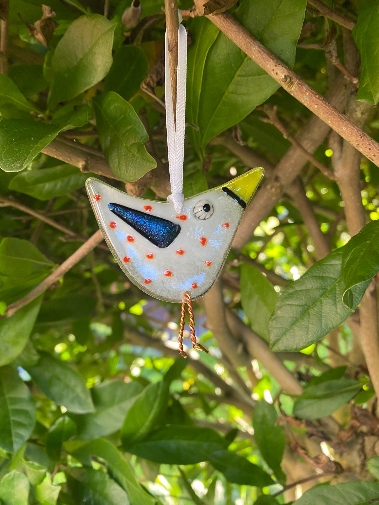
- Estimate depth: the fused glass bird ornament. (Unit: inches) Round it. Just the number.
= 13
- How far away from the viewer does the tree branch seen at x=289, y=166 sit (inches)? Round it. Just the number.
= 16
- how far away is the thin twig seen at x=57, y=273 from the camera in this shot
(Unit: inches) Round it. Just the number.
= 15
